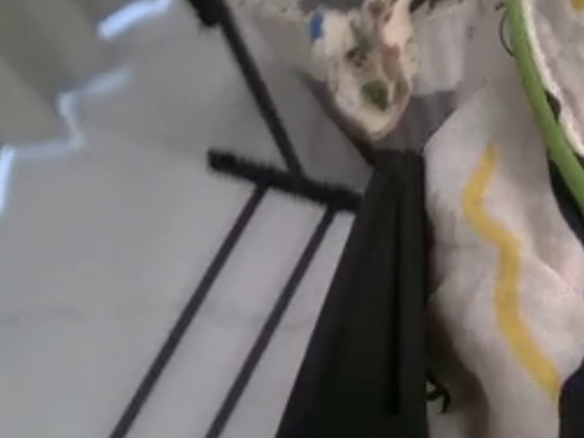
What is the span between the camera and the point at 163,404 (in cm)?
121.2

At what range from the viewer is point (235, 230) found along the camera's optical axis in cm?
133.6

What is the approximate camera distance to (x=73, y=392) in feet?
4.145

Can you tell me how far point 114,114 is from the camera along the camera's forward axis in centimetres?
152.8

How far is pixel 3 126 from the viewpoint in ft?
4.812

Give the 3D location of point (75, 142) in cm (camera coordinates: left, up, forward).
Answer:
(41.0, 14.7, 151.4)

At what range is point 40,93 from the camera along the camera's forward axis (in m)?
1.491

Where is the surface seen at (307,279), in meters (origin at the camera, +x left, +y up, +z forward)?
(-0.030, -0.102, 1.262)

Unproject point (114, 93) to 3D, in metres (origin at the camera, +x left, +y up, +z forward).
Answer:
(0.346, 0.249, 1.551)

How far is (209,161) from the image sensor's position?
4.578ft

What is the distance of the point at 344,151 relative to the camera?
4.508ft

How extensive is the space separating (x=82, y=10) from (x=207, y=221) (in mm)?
500

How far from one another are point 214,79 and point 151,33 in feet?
0.662

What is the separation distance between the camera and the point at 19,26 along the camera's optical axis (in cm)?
140.4
